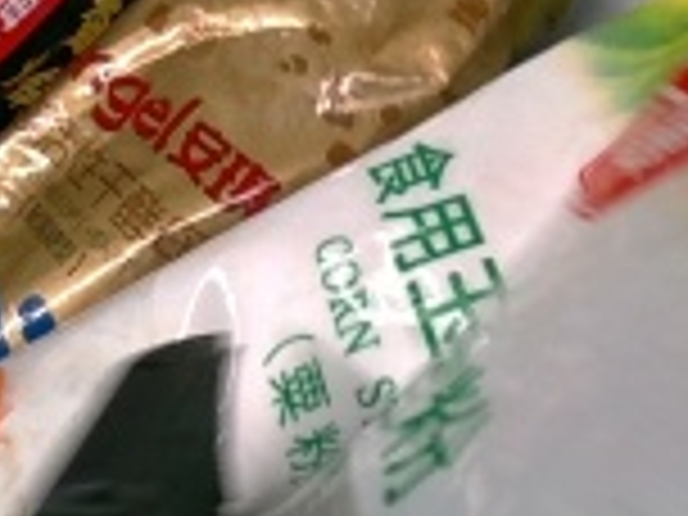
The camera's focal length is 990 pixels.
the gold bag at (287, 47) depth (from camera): 17 cm
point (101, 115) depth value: 18 cm
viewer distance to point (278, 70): 17 cm
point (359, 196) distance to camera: 11 cm
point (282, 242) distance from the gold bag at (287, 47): 7 cm
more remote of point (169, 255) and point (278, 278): Point (169, 255)
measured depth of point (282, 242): 11 cm
